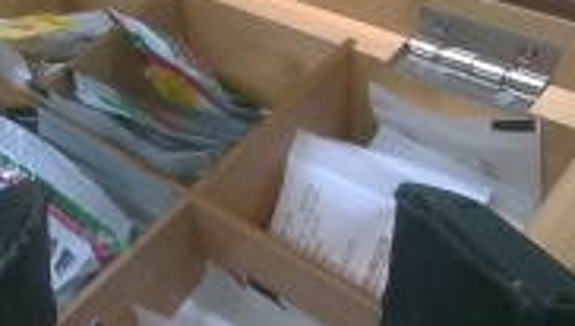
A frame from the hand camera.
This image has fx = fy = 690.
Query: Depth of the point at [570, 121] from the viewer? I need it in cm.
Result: It's about 18.0 cm away.
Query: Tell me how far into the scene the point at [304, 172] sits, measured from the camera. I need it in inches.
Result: It's about 7.7 in away.
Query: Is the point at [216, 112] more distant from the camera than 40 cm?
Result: No
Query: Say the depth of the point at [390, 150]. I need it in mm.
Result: I'd estimate 215 mm.
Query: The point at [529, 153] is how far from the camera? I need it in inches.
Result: Looks like 7.4 in.
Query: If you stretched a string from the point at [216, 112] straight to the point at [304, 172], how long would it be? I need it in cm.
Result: I'd say 4.0 cm.
